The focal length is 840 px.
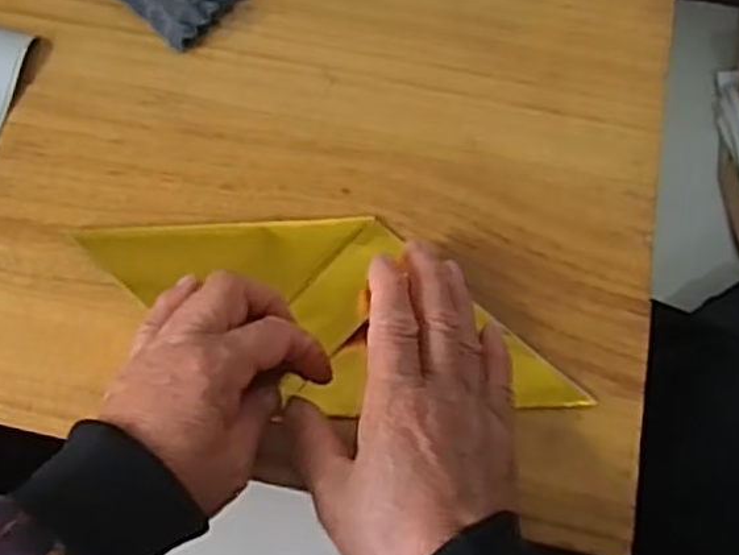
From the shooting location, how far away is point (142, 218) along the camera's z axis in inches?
16.56

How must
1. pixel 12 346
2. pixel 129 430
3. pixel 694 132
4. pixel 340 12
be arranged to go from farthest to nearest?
pixel 694 132 → pixel 340 12 → pixel 12 346 → pixel 129 430

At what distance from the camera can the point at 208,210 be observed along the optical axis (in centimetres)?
42.6

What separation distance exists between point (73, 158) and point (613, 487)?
0.311m

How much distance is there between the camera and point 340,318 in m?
0.414

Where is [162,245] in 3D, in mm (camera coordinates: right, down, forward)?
(-104, -16, 415)

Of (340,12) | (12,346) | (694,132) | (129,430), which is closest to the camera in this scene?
(129,430)

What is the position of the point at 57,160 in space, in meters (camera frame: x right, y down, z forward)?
(-0.163, -0.061, 0.428)

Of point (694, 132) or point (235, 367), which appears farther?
point (694, 132)

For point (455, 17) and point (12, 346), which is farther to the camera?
point (455, 17)

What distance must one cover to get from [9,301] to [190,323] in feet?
0.347

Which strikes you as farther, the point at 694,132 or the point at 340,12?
the point at 694,132

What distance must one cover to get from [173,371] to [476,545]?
137 mm

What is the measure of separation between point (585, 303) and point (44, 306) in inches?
10.47

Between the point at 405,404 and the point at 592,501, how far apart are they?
0.354 feet

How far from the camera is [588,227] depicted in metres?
0.435

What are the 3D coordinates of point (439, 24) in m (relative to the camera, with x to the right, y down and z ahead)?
(0.039, -0.143, 0.465)

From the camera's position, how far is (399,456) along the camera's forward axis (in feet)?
1.128

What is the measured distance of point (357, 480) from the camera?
1.149 ft

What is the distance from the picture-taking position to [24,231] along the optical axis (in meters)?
0.417

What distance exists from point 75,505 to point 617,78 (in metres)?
0.347

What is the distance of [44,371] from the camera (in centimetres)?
39.5

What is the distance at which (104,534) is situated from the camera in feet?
1.095
